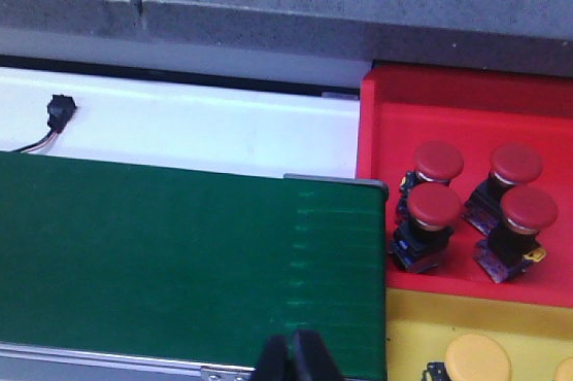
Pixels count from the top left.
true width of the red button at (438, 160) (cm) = 3.5
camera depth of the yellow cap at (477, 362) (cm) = 29.3
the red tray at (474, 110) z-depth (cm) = 52.0
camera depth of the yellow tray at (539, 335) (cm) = 38.3
